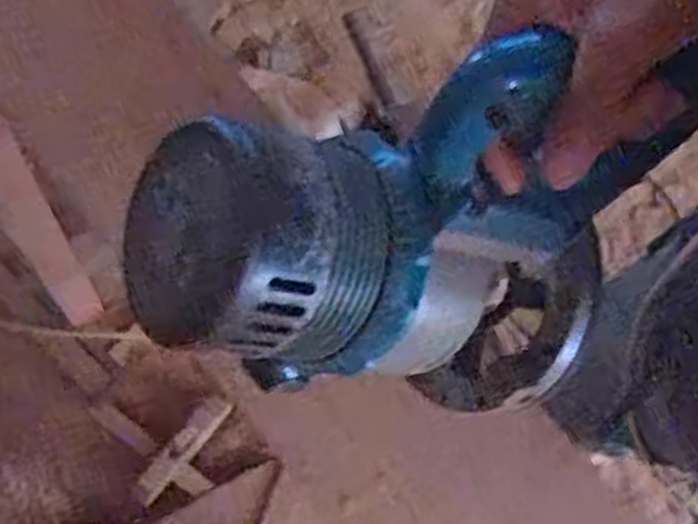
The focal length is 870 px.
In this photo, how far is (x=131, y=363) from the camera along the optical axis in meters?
1.288

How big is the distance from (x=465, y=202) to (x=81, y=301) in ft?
3.232

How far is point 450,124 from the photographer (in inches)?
14.86

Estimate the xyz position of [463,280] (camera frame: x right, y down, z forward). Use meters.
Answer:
(0.056, 0.009, 0.421)

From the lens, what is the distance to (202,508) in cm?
120.8

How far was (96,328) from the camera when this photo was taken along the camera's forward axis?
128.9 cm

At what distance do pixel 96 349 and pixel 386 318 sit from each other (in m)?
0.975

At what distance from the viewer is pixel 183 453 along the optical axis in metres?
1.238

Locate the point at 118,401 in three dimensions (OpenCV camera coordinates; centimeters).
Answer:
(-32.9, 19.8, 128.5)

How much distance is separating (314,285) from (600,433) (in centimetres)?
25.7

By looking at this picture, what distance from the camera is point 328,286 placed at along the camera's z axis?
370 millimetres

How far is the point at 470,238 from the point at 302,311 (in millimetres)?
93

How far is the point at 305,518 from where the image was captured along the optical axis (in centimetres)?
120.9

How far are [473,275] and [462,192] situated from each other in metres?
0.053

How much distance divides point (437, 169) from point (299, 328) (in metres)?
0.092

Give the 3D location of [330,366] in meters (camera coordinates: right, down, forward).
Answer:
(-0.008, 0.049, 0.412)

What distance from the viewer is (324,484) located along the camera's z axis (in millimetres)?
1228

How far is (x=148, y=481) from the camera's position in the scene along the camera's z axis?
1.227 m
